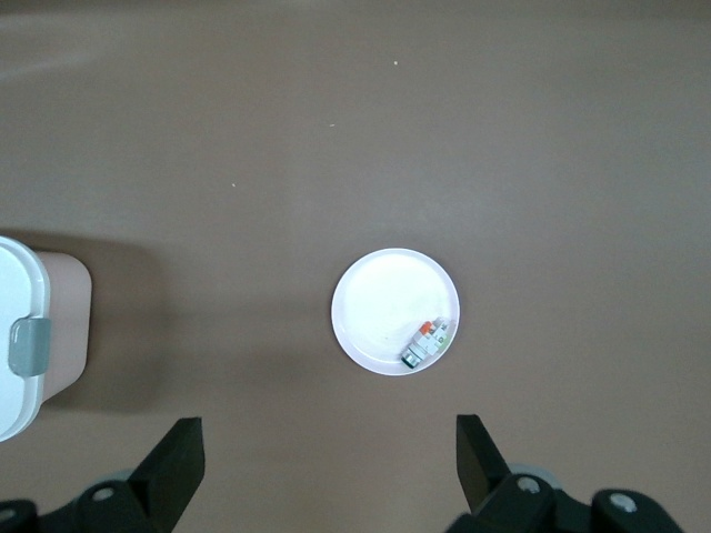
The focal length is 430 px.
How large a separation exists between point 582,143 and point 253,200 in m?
0.491

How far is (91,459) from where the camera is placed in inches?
25.14

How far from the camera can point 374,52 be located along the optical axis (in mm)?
619

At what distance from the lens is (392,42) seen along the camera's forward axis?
2.031 ft

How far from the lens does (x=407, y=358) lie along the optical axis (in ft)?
2.027

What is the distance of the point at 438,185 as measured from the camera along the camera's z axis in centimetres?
63.0

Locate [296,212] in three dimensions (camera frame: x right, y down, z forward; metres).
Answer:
(-0.090, -0.081, 0.628)

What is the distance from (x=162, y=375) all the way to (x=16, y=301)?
22.2 cm

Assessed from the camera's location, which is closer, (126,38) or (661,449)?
(126,38)

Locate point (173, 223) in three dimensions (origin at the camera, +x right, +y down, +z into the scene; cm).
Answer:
(-26.9, -6.5, 62.6)

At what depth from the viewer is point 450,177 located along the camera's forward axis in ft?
2.064

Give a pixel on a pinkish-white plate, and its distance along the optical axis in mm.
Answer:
(384, 300), 632 mm

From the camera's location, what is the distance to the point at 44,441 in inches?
25.05

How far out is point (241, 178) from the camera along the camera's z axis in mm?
625

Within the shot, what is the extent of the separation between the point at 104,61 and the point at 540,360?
2.541ft

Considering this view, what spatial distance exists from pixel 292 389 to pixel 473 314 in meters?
0.291

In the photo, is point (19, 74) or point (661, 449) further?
point (661, 449)
